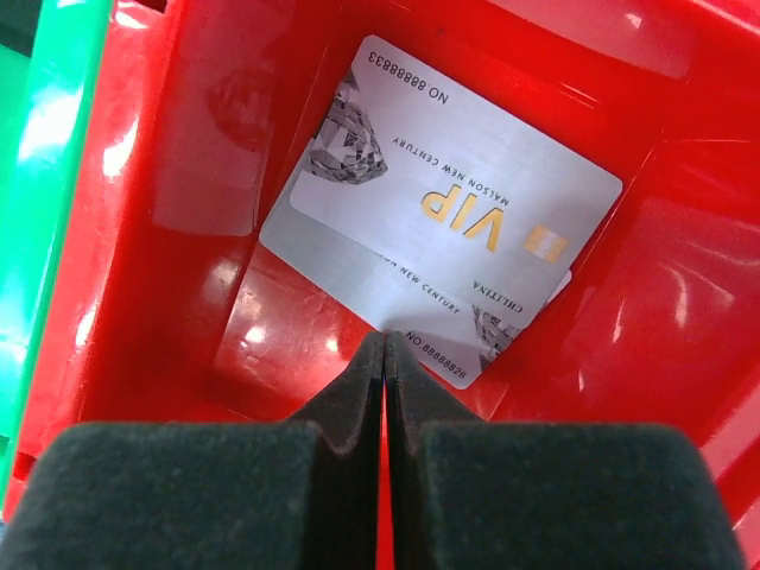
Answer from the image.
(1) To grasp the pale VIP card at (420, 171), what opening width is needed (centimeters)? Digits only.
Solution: 5.4
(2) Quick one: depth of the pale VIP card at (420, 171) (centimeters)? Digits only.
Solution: 14.1
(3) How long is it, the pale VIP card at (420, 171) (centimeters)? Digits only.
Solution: 8.7
